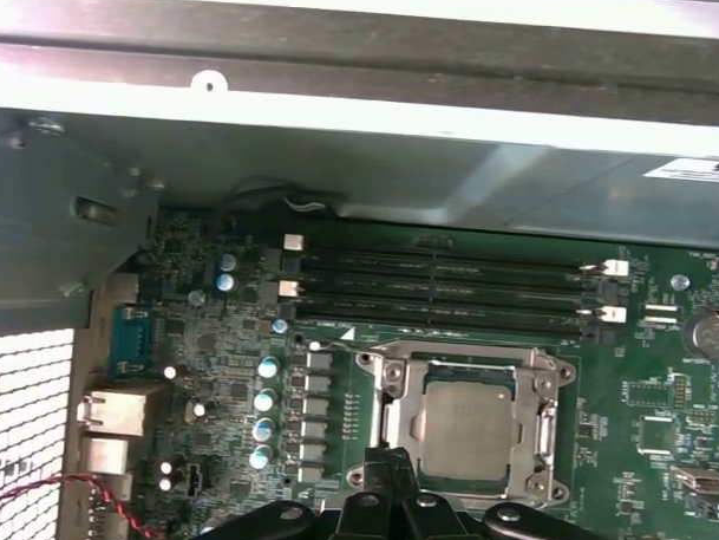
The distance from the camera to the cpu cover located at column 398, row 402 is 8.2 in.
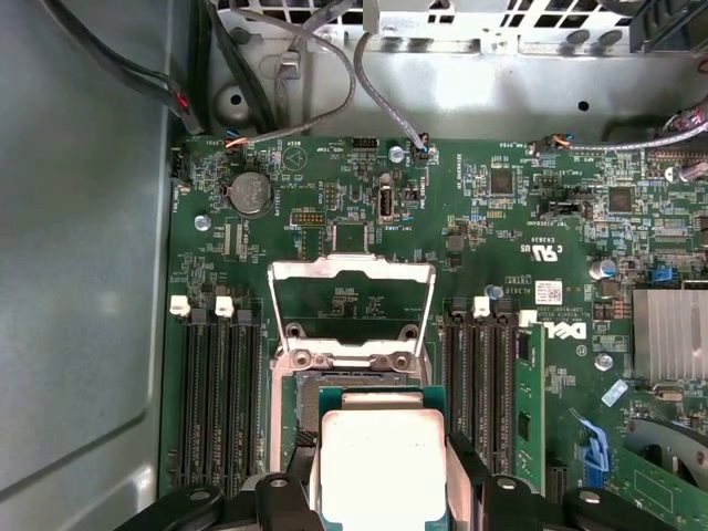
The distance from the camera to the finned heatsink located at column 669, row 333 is 7.8 in.
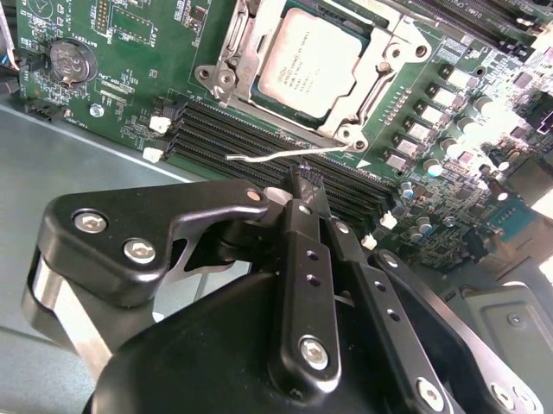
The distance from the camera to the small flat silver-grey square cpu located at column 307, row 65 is 6.5 in.
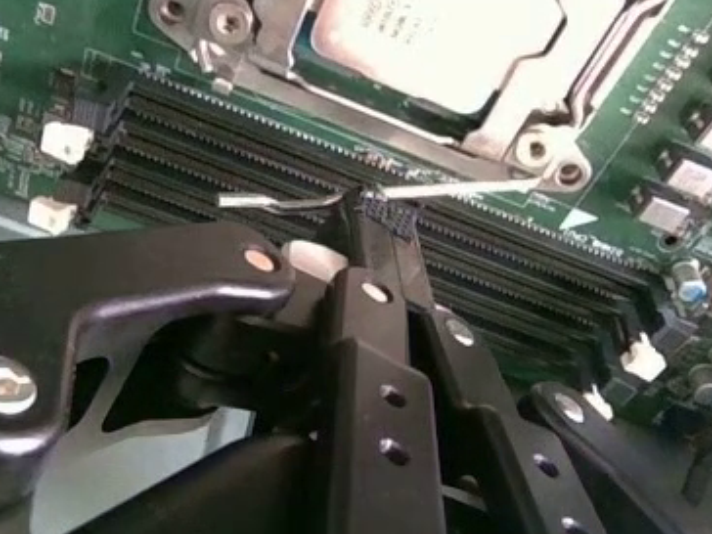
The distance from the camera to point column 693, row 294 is 7.4 in.
